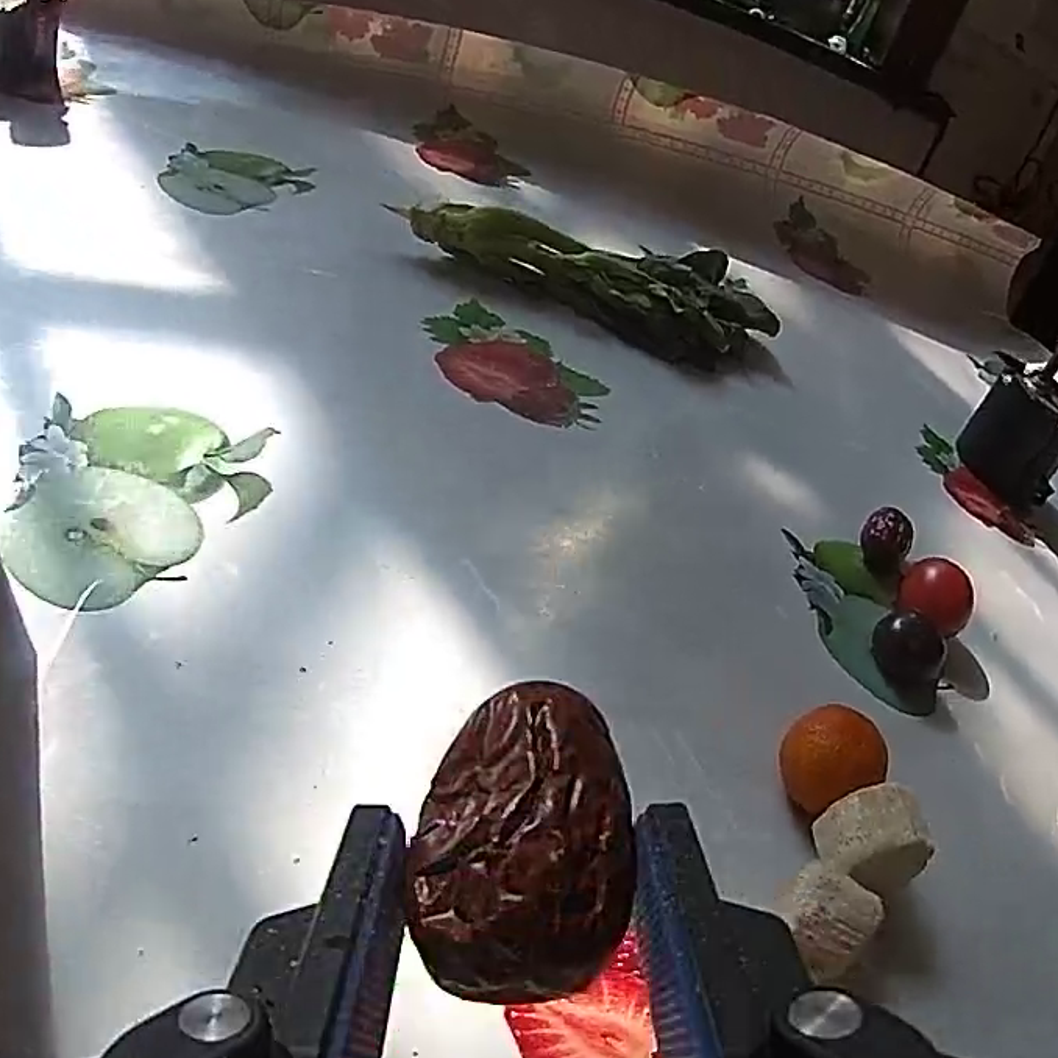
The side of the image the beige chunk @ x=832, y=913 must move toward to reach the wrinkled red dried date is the left.
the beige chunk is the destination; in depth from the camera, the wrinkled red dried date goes farther
